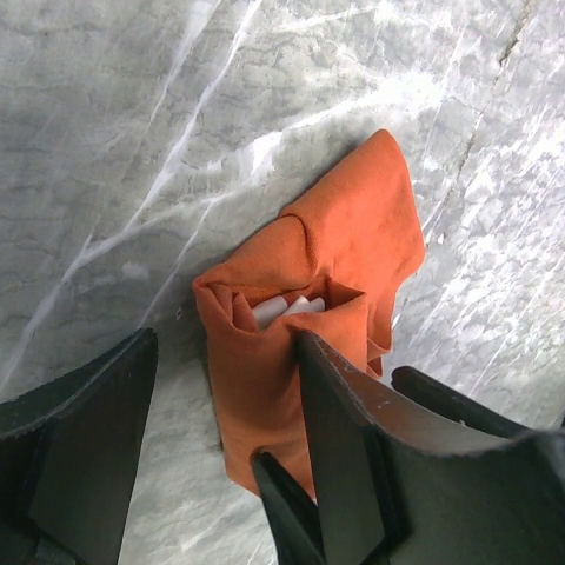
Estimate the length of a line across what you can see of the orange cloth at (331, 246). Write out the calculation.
Physical span ~ 12.7 cm
Edge pixels: (222, 443), (392, 139)
Span in the image = sqrt((392 - 222)**2 + (443 - 139)**2) = 348 px
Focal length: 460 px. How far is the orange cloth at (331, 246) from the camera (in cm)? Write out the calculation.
Depth = focal length * physical span / span in the image = 460 * 12.7 / 348 = 16.8 cm
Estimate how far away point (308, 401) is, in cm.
13.0
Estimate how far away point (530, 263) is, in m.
0.296
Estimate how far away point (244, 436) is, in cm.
15.8
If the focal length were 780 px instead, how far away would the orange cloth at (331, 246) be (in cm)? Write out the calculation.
Depth = focal length * physical span / span in the image = 780 * 12.7 / 348 = 28.5 cm
